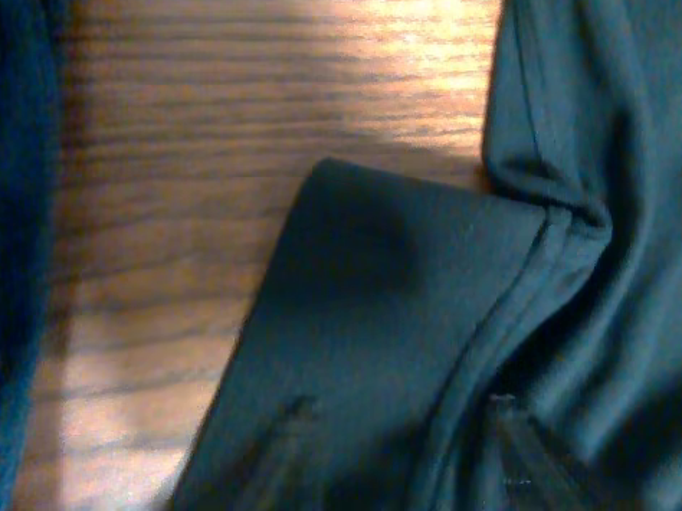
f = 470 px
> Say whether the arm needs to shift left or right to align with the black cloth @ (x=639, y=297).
Going by the photo, right.
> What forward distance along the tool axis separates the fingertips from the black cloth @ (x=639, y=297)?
The black cloth @ (x=639, y=297): 6.6 cm.
